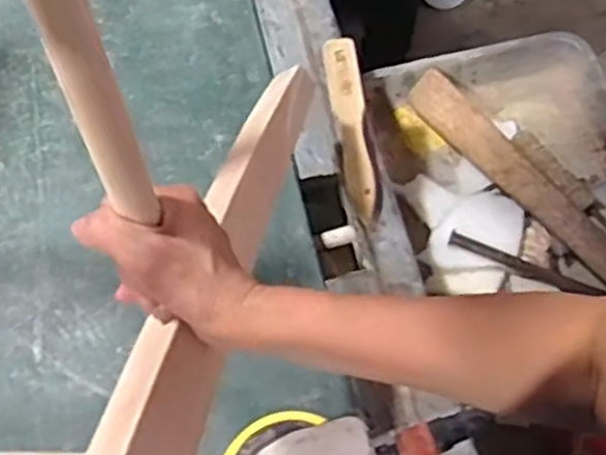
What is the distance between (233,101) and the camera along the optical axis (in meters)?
0.81

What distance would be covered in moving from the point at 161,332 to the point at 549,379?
218mm

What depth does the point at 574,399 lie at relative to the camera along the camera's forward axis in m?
0.41

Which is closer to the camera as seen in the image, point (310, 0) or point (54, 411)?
point (54, 411)

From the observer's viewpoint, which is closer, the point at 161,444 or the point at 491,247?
the point at 161,444

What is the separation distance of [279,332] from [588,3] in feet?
4.77

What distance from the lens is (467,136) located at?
0.85 m

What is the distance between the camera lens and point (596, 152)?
33.29 inches

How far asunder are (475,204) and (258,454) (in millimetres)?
376

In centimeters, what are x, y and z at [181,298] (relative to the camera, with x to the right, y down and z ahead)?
(-6.4, 3.6, 43.2)

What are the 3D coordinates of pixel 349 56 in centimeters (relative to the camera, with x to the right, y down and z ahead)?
(4.8, -17.3, 77.9)

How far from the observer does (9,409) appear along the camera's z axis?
70.1cm

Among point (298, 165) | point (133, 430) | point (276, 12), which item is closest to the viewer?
point (133, 430)

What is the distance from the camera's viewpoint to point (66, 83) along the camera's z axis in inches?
14.62

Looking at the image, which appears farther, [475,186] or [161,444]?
[475,186]

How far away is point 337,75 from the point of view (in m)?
0.78

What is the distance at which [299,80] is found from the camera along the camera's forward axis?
68.3 centimetres

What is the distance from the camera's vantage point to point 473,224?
813mm

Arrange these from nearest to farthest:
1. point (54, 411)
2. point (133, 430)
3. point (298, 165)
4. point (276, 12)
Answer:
point (133, 430) < point (54, 411) < point (298, 165) < point (276, 12)

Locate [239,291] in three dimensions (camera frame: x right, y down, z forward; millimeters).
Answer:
(-34, 33, 441)

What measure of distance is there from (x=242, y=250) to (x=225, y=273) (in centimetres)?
10.9

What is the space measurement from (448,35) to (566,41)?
2.550ft

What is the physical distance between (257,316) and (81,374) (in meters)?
0.33
